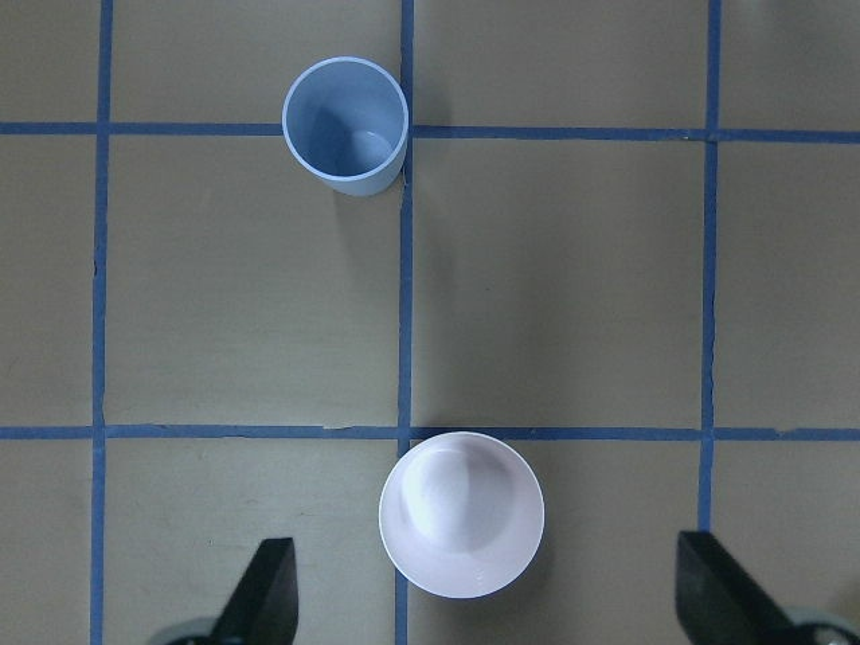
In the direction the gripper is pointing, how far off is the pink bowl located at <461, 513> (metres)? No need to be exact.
0.32 metres
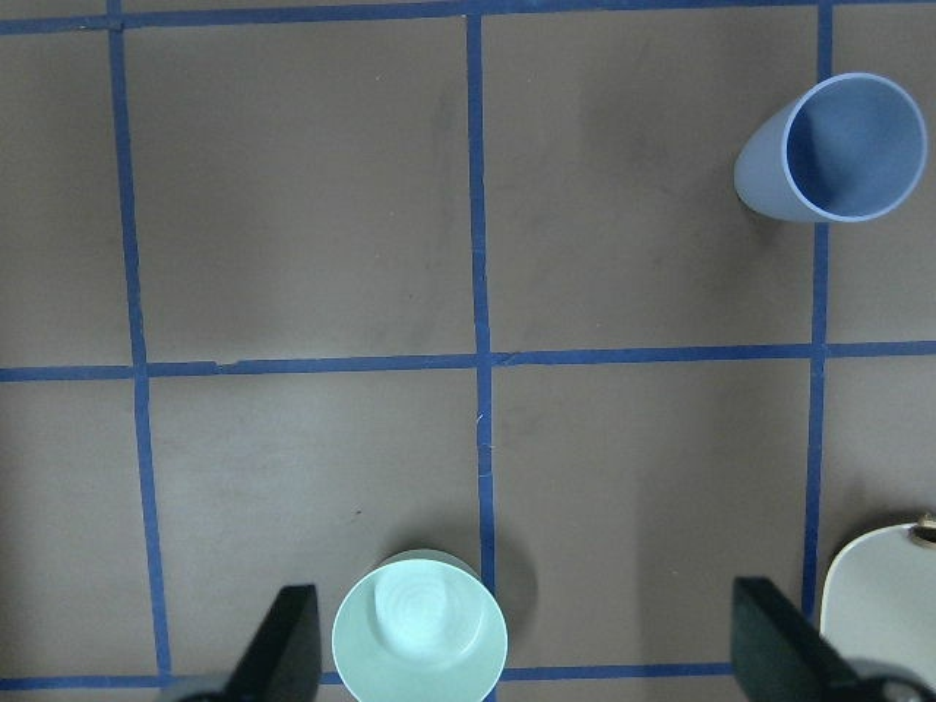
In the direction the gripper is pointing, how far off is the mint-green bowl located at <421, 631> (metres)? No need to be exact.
0.33 metres
